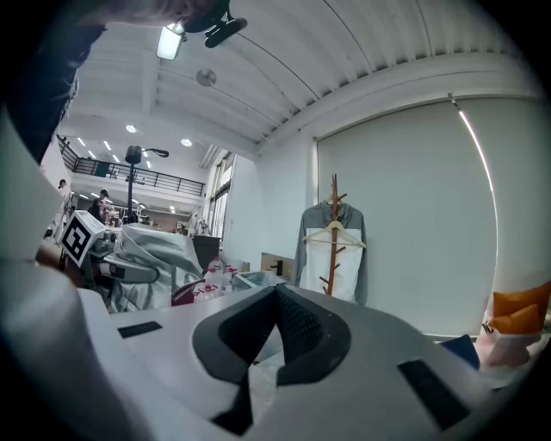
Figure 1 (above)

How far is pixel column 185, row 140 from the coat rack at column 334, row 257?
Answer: It's about 628 centimetres.
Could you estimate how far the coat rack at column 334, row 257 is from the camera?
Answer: Roughly 85 centimetres from the viewpoint.
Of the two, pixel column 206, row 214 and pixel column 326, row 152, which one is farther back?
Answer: I think pixel column 206, row 214.
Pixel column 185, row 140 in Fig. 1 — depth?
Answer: Close to 416 centimetres.
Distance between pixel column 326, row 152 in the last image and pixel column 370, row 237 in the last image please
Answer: About 113 centimetres, straight-line.
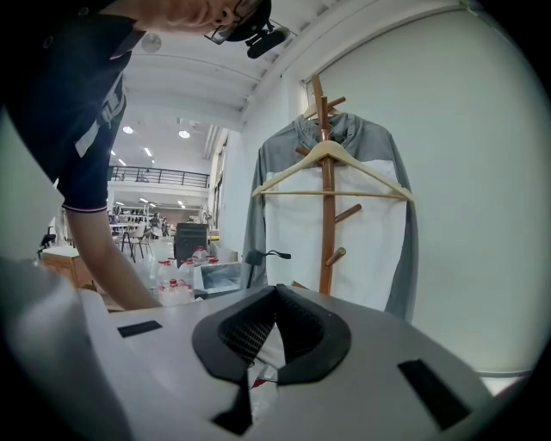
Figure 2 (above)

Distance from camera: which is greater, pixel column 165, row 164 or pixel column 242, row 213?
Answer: I think pixel column 165, row 164.
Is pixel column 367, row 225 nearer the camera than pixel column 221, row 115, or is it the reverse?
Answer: That would be pixel column 367, row 225.
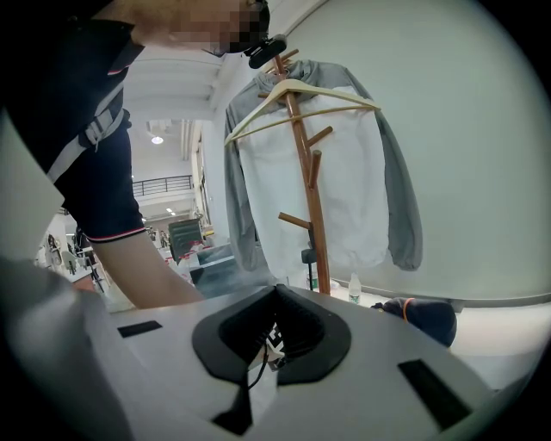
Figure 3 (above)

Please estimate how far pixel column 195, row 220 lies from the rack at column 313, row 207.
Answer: Around 203 centimetres.
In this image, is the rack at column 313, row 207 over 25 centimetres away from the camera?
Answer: yep
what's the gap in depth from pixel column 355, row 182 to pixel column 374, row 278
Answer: 29 centimetres more distance.
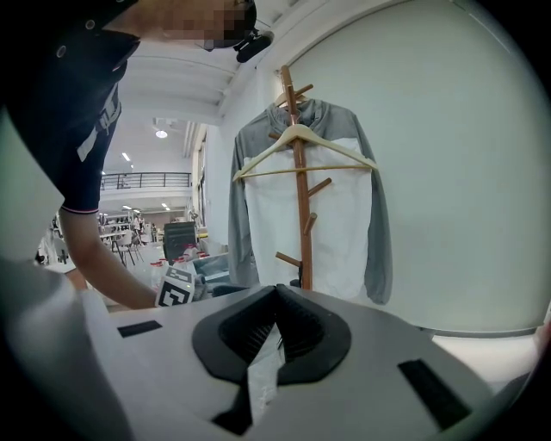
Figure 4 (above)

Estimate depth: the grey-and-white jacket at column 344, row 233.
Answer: That's 36 centimetres.
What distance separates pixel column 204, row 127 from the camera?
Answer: Around 361 centimetres.
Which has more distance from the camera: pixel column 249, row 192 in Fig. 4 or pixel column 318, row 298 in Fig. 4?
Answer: Pixel column 249, row 192 in Fig. 4 is the more distant one.
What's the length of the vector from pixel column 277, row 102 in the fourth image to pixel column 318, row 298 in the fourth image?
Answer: Around 60 centimetres, point to point.
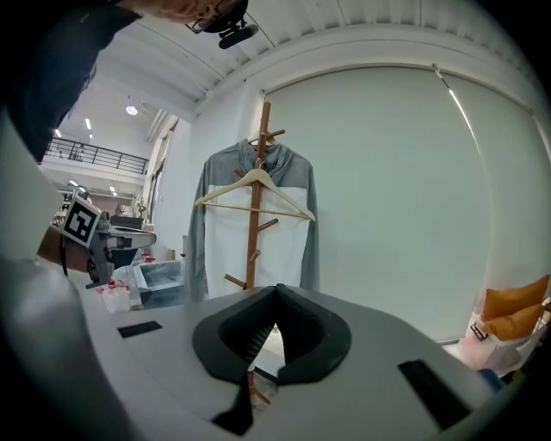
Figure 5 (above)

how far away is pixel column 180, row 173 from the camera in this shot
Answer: Looks like 150 centimetres.
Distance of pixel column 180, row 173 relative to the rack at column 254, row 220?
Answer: Looks like 174 centimetres.
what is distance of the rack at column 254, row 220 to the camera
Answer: Its depth is about 46 centimetres.
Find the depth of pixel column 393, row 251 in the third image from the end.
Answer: The camera is 29 centimetres from pixel column 393, row 251 in the third image from the end.
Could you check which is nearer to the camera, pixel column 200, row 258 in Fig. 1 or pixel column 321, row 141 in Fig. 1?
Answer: That would be pixel column 321, row 141 in Fig. 1.
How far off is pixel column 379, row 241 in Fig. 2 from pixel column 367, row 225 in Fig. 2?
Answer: My estimate is 5 centimetres.
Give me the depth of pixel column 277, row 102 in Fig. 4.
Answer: Its depth is about 41 centimetres.
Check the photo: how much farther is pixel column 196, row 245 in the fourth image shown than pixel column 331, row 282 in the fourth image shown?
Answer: 141 centimetres.
